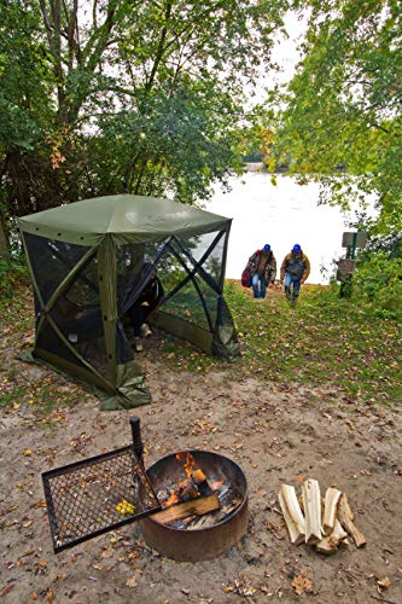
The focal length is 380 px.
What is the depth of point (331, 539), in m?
2.772
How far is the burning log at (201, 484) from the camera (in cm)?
297.1
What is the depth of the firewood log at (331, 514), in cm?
301.8
